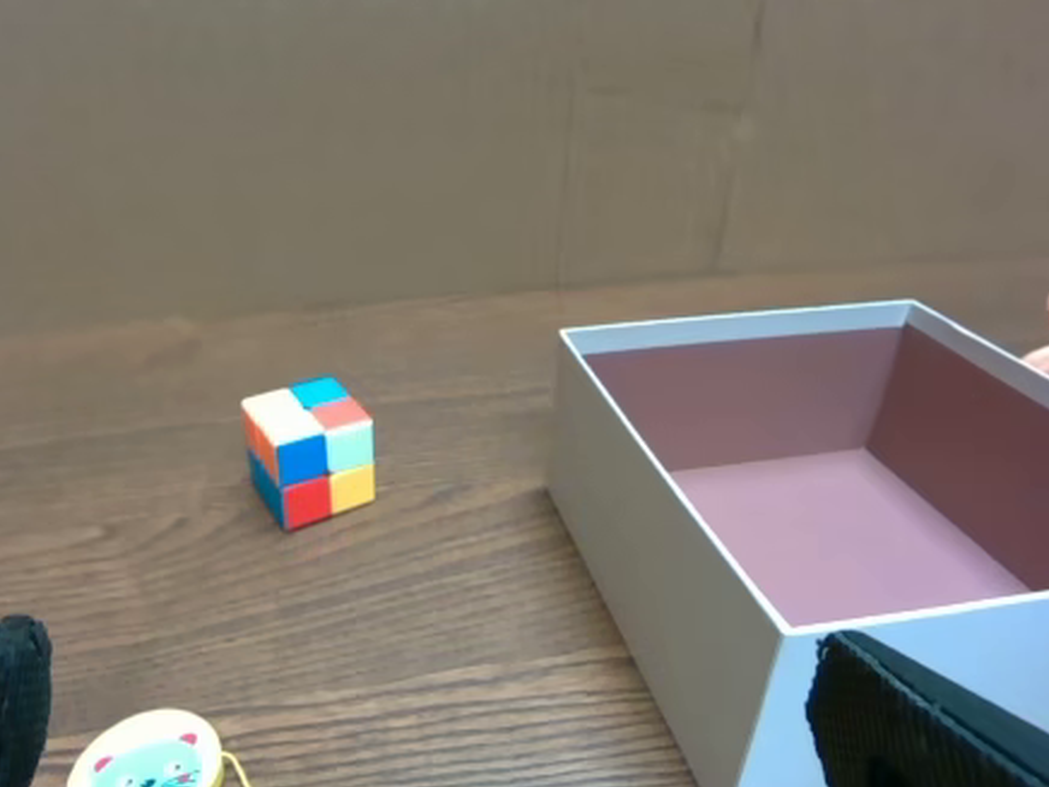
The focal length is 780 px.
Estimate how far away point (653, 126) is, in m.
0.597
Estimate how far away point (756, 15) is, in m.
0.572
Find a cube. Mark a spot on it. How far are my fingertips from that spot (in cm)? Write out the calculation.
Where the fingertips would meet: pixel (426, 657), depth ~ 9.5 cm
Cube: pixel (306, 422), depth ~ 37.0 cm
Forward = object depth - fingertip depth = 37.0 - 9.5 = 27.5 cm
Right of the fingertips ~ -6.0 cm
Down from the fingertips ~ -1.4 cm
Straight-line distance = sqrt(forward**2 + right**2 + down**2) = sqrt(27.5**2 + (-6.0)**2 + (-1.4)**2) = 28.2 cm
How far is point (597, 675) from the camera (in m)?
0.305
